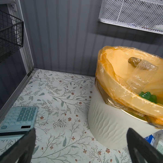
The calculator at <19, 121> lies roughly three hundred ninety-two millimetres from the fingertips.
